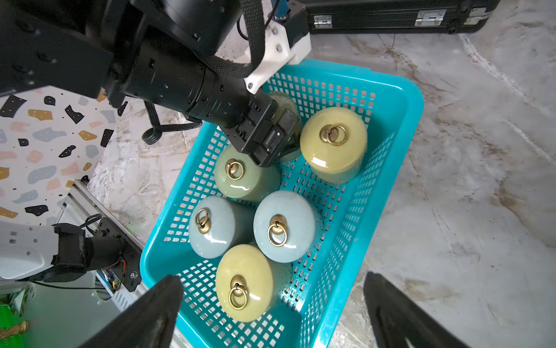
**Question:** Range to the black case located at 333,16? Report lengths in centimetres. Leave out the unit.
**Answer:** 33.9

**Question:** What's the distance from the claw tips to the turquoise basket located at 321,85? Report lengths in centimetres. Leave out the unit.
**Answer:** 24.2

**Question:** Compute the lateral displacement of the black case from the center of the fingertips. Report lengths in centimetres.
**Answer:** 10.0 right

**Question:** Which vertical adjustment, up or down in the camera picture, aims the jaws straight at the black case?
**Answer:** up

